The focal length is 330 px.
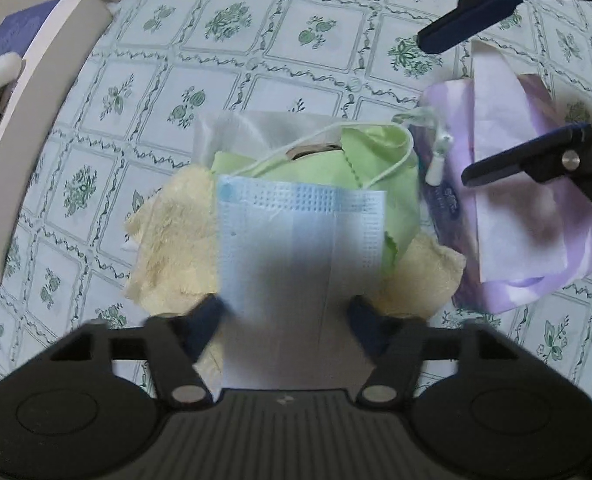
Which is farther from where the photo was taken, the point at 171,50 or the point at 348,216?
the point at 171,50

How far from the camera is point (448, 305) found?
8.03 inches

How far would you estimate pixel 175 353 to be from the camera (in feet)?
0.253

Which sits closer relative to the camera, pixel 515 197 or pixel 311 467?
pixel 311 467

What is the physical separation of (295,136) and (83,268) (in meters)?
0.214

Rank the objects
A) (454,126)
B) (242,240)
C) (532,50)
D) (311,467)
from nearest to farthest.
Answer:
(311,467)
(242,240)
(454,126)
(532,50)

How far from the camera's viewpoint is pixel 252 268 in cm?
13.7

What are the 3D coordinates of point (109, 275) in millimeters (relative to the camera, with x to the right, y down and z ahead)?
(-155, 31, 240)

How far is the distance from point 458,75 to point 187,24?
26.1 centimetres

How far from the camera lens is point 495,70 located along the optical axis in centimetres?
13.2

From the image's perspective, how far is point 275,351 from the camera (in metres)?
0.151

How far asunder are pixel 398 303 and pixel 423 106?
114 millimetres

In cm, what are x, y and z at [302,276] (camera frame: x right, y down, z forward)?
(0.3, 1.6, 13.9)

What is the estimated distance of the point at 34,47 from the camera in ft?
0.743

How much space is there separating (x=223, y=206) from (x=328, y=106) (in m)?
0.145

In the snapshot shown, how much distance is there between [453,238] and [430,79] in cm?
13.7

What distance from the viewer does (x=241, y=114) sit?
222 mm

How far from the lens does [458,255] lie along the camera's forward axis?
170 millimetres

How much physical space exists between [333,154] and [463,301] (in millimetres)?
121

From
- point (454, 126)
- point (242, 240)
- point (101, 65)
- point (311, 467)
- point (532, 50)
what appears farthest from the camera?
point (101, 65)

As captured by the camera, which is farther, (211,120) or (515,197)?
(211,120)

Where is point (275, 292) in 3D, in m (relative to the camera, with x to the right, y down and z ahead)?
(-0.009, 0.023, 0.140)

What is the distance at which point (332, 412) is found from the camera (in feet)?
0.187
